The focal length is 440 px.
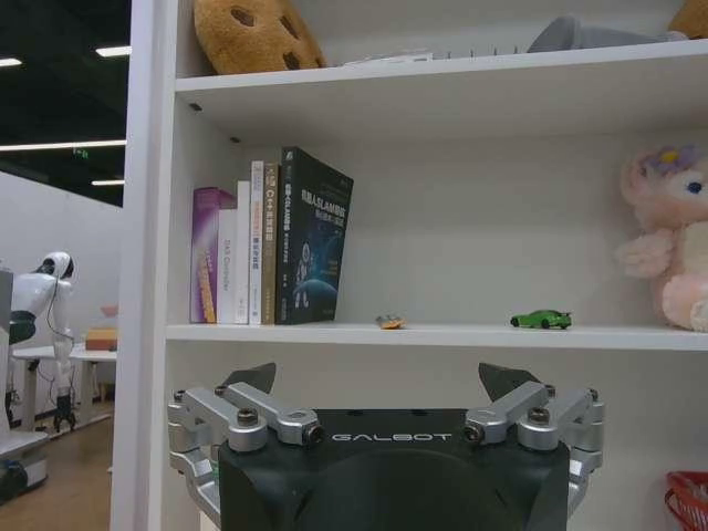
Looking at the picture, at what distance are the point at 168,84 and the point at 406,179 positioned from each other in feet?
1.336

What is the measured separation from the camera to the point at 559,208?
0.739 m

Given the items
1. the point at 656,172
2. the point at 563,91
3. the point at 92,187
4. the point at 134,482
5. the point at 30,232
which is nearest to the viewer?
the point at 563,91

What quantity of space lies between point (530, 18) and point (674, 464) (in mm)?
792

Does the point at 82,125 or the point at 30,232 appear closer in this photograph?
the point at 30,232

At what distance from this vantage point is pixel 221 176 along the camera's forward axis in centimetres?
75.1

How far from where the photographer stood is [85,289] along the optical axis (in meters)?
4.369

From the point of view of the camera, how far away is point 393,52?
81.5 cm

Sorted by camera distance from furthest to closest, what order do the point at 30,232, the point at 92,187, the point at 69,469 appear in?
the point at 92,187 > the point at 30,232 > the point at 69,469

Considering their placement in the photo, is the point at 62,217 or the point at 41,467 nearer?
the point at 41,467

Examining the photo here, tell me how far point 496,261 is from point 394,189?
0.219 m

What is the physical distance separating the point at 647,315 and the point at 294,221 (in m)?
0.588

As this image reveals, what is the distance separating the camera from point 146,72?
89.1 cm

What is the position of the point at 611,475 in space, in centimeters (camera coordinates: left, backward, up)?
(-41.9, -70.8, -33.4)

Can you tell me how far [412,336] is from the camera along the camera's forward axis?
53.5 centimetres

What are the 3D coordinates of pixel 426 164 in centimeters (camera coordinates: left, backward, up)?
(-12.7, -77.9, 19.2)

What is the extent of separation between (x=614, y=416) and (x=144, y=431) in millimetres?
856

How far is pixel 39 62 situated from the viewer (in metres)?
4.428

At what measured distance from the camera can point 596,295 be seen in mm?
723

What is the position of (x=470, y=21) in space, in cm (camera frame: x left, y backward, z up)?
(-21.1, -79.1, 45.7)

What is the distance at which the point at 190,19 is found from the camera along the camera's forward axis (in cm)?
63.9

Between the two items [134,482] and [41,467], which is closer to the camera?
[134,482]

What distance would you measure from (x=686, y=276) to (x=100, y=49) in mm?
5409
